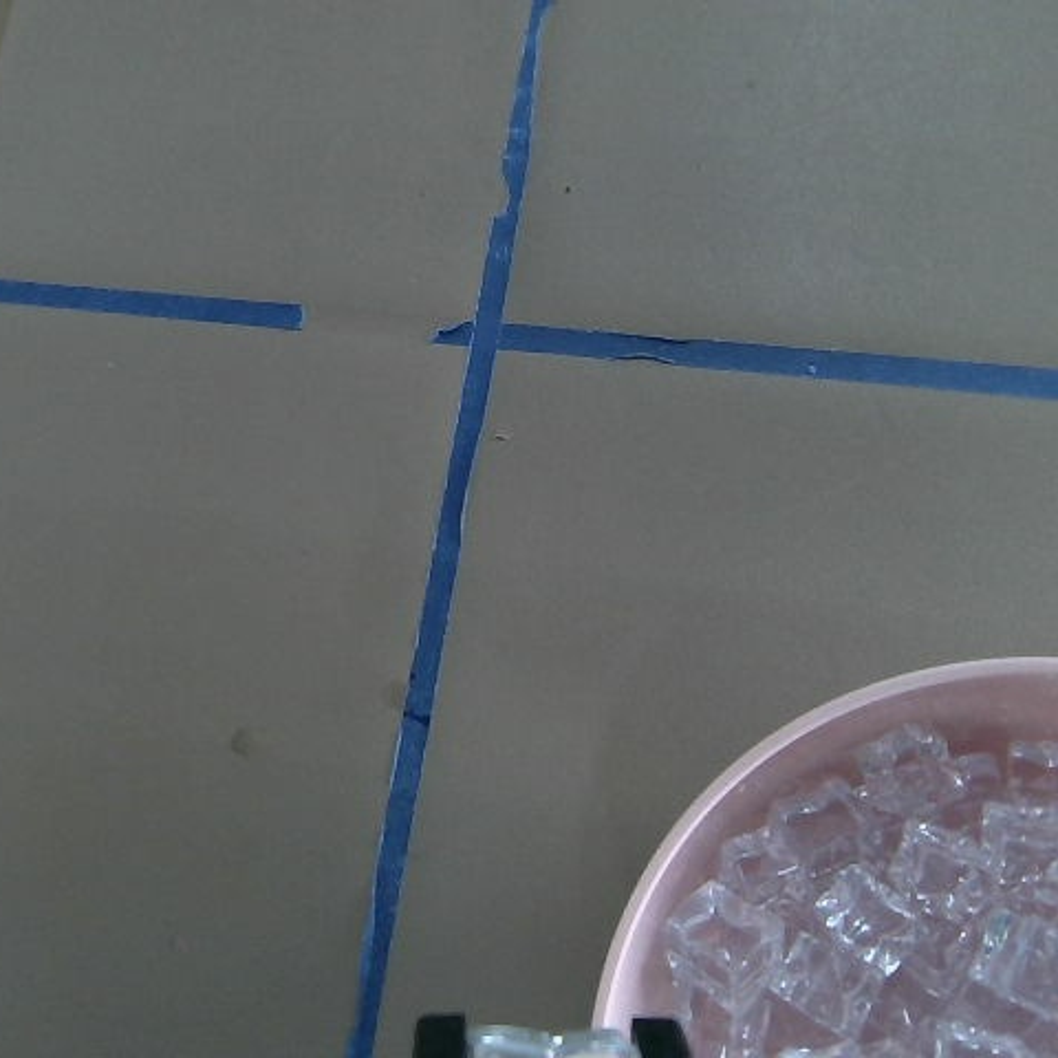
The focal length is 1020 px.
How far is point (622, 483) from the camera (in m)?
0.354
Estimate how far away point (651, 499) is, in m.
0.351
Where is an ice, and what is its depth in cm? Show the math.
Position in the image: (721, 942)
Edge pixels: (673, 917), (770, 973)
Size in pixels = sqrt((770 - 673)**2 + (973 - 917)**2) = 112 px
Physical size ~ 3.0 cm
Depth = focal length * physical size / size in pixels = 1020 * 3.0 / 112 = 27.3 cm
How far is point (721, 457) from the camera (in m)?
0.348
